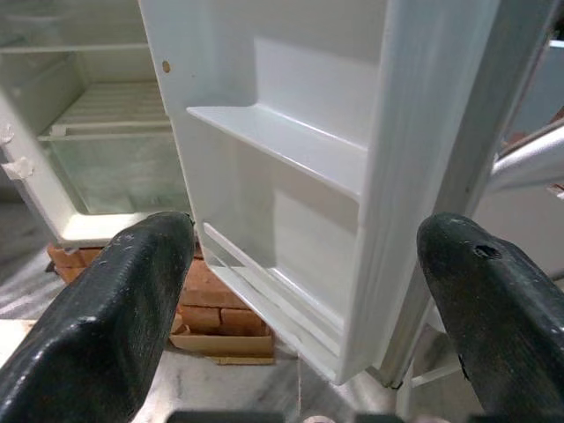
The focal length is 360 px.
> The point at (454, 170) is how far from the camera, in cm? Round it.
30 cm
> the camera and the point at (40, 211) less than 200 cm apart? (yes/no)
Yes
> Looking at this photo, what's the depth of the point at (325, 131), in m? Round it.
0.39 m
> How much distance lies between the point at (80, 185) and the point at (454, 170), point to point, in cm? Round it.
81 cm
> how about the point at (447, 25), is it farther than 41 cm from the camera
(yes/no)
No
